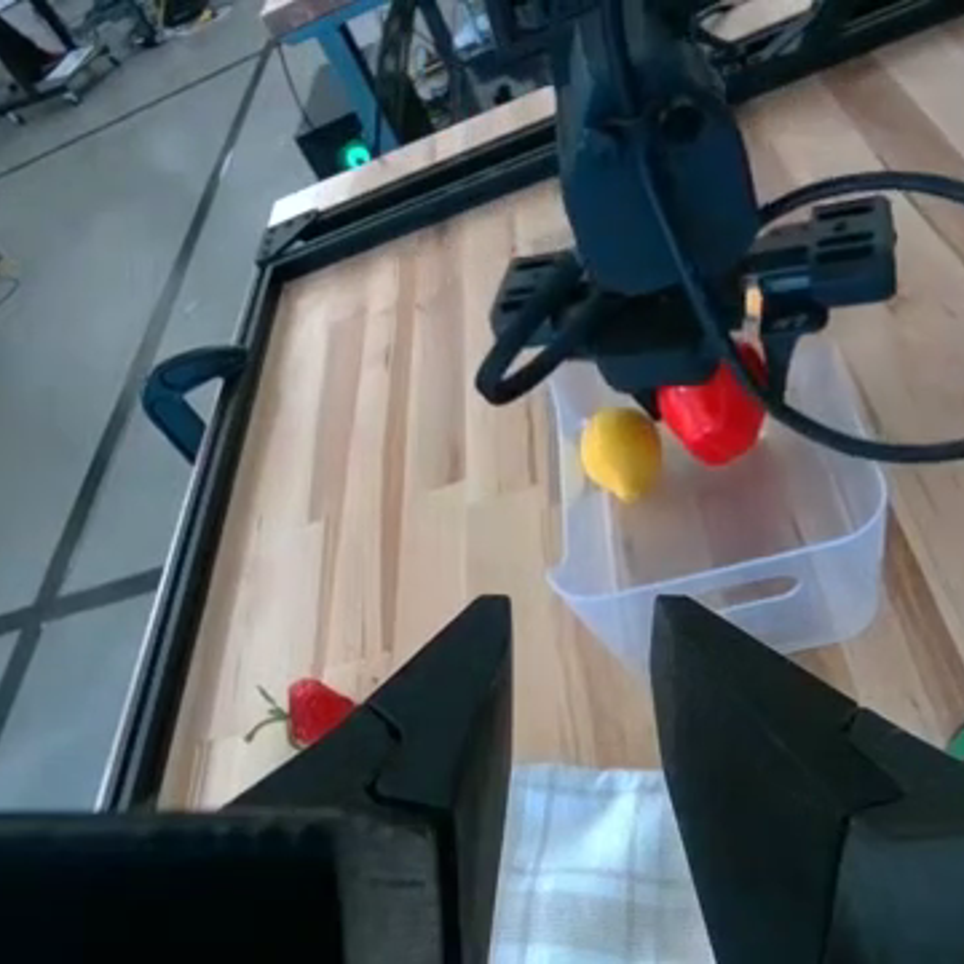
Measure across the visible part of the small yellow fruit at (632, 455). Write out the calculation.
Physical size ~ 4.3 cm
Opposite edges: (582, 455), (660, 455)
Size in pixels = 660 - 582 = 78 px
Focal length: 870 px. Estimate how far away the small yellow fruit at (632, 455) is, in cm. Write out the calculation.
Distance from the camera = focal length * physical size / size in pixels = 870 * 4.3 / 78 = 48.0 cm
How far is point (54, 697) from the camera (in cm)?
203.5
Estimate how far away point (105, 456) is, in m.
2.706
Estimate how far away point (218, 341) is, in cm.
292.5
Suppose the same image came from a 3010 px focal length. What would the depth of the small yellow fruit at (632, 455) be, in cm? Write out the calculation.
Distance from the camera = focal length * physical size / size in pixels = 3010 * 4.3 / 78 = 165.9 cm
